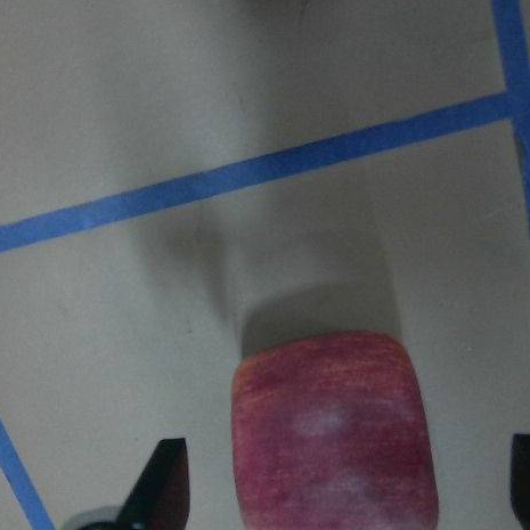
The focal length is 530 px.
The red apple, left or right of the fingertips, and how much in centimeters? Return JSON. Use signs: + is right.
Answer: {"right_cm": -0.4}
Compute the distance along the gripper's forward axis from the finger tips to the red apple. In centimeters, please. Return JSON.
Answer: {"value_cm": 1.8}
